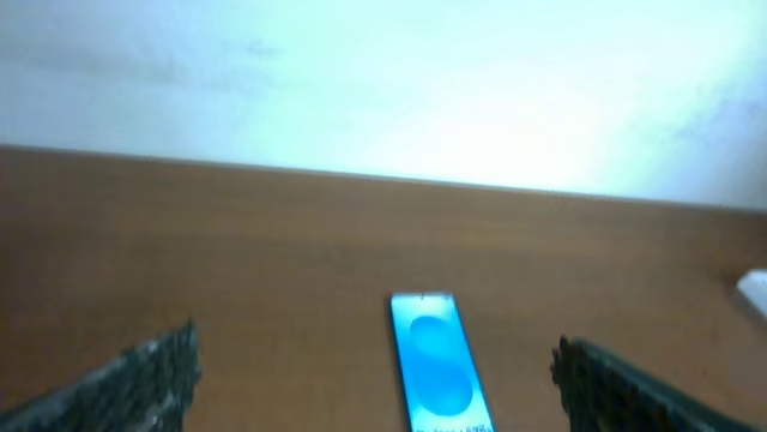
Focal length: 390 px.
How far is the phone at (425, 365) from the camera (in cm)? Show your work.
True size ≈ 7.1 cm
Opposite edges: (401, 370), (471, 357)
Size in pixels = √((471 − 401)² + (370 − 357)²) = 71 px
Depth = focal length × true size / size in pixels = 390 × 7.1 / 71 = 39.0 cm
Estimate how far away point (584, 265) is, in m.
0.526
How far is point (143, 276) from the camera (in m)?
0.402
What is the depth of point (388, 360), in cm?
37.6
